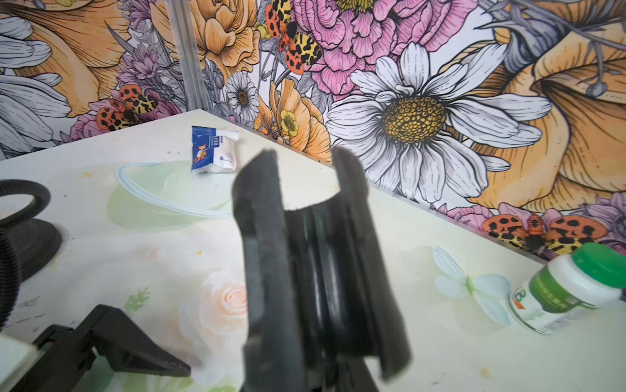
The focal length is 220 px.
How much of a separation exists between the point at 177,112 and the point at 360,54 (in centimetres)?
56.5

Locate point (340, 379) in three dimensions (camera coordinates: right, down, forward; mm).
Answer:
(11, 52, 70)

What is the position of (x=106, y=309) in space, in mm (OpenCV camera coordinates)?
(-162, 78, 176)

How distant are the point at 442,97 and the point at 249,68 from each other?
17.03 inches

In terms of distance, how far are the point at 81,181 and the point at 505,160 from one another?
70.9 centimetres

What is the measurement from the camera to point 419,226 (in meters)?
0.38

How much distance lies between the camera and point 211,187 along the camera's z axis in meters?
0.40

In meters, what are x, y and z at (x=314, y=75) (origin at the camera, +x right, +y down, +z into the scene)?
(0.015, -0.250, 0.454)

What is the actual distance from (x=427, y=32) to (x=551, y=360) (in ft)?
1.36

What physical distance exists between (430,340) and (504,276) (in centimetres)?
17.1

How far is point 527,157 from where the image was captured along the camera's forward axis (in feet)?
1.08

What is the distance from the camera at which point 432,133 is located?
382 millimetres

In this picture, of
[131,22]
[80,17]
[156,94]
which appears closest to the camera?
[80,17]

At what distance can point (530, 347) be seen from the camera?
0.25 metres

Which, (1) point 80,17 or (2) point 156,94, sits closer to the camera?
(1) point 80,17

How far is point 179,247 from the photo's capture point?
0.30 metres

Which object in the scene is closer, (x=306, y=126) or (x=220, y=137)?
(x=220, y=137)

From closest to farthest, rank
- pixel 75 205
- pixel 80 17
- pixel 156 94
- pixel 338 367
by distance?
1. pixel 338 367
2. pixel 75 205
3. pixel 80 17
4. pixel 156 94

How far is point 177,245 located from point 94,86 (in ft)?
1.53

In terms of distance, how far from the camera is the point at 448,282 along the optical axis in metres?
0.30

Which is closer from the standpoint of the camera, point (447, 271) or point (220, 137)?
point (447, 271)

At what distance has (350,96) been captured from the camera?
16.99 inches

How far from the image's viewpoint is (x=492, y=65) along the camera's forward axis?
0.30 meters
